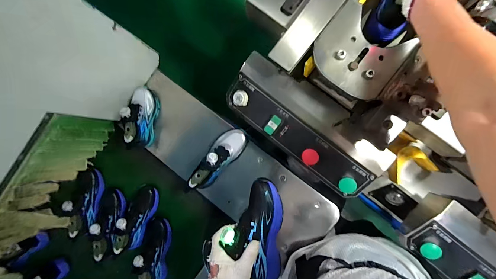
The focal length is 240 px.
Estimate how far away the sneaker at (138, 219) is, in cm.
80.6
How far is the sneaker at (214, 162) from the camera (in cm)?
73.7
